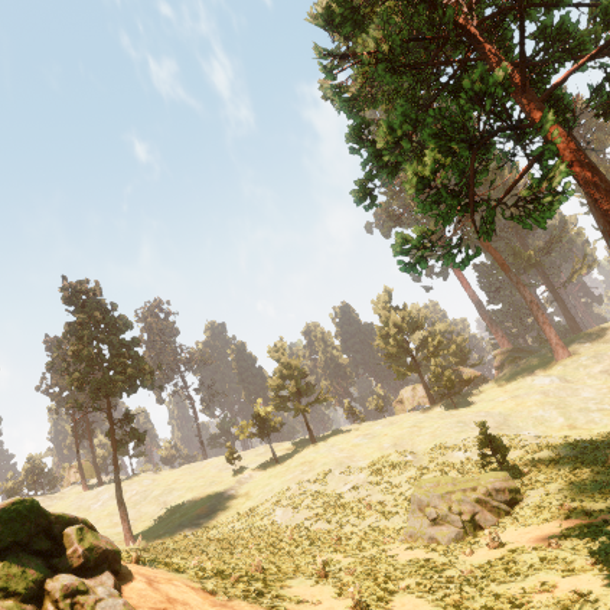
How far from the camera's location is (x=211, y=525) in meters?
34.4

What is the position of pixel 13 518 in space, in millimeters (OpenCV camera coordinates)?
(-7232, 5328, 10649)

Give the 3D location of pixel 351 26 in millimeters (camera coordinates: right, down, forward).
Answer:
(1263, -7718, 14113)

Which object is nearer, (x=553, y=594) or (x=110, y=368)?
(x=553, y=594)

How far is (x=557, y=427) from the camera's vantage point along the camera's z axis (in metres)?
36.7

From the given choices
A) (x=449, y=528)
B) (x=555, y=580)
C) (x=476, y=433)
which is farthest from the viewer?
(x=476, y=433)

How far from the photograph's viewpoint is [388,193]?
6338 cm

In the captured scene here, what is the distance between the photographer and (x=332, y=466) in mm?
37642

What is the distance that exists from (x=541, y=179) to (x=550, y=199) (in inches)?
32.8

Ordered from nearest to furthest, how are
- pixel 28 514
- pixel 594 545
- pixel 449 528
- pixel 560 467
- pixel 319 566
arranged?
pixel 28 514 < pixel 594 545 < pixel 319 566 < pixel 449 528 < pixel 560 467

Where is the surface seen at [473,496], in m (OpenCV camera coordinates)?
(7.96, 9.20, 21.20)

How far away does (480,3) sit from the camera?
54.8 feet

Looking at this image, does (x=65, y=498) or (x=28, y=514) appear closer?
(x=28, y=514)

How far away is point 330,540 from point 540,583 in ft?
43.3

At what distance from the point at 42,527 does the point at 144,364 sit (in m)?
30.2

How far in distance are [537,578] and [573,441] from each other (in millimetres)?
17144

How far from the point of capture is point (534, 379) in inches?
1973

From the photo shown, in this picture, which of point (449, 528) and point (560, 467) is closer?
point (449, 528)

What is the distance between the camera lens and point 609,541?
15.2m

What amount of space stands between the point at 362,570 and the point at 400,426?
29.6 meters

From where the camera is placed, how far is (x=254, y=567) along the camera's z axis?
18763 millimetres

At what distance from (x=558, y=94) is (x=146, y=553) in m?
33.1

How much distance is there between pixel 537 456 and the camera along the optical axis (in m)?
28.7
